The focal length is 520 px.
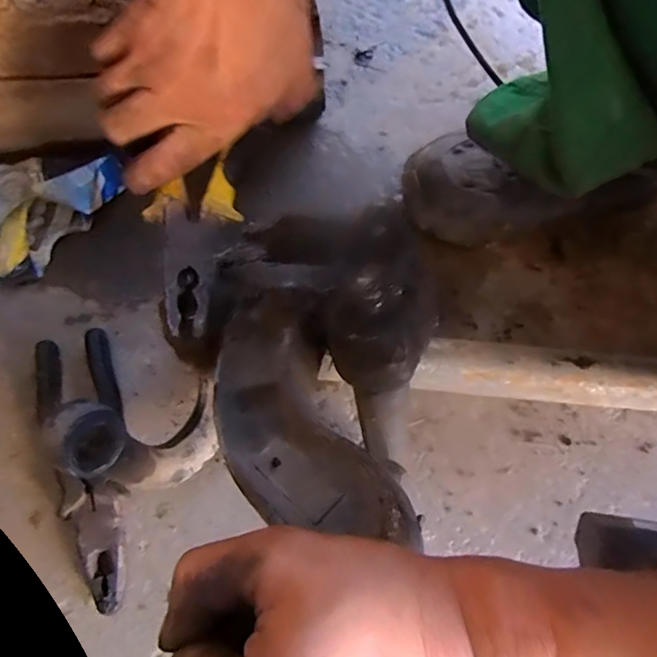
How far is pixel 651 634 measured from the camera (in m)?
0.155

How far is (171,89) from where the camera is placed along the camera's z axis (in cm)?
27.8

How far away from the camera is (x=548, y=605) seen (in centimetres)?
16.9

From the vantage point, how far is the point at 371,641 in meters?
0.162

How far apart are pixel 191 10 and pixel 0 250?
0.925ft

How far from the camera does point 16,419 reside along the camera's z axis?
0.392 meters

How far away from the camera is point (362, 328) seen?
0.270 metres

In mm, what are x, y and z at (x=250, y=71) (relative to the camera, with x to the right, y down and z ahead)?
(-42, -137, 279)

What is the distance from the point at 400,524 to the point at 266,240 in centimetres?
21.3

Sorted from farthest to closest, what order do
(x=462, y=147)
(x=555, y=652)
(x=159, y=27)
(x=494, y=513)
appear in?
(x=462, y=147) > (x=494, y=513) > (x=159, y=27) > (x=555, y=652)

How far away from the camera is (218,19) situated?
0.266 metres

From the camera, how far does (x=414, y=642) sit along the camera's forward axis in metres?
0.167

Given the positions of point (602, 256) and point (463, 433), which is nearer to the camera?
point (463, 433)

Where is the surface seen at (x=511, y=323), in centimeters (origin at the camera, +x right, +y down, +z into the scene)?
(15.5, -0.5, 44.4)

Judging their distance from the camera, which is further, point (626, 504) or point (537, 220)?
point (537, 220)

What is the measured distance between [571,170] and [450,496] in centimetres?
23.8

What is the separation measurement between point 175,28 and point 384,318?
0.184 m

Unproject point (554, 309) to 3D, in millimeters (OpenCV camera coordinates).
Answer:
(193, -16, 448)

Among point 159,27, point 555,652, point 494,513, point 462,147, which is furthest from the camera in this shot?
point 462,147

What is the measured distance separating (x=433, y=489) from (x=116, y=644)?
240mm

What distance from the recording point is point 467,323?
0.441 metres

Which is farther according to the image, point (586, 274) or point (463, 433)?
point (586, 274)

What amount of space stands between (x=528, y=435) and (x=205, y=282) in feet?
0.892
